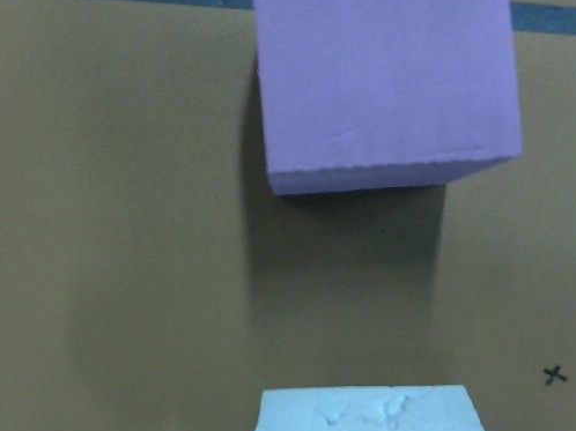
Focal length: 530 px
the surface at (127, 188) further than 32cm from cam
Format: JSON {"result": false}
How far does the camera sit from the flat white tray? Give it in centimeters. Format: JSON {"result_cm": null}
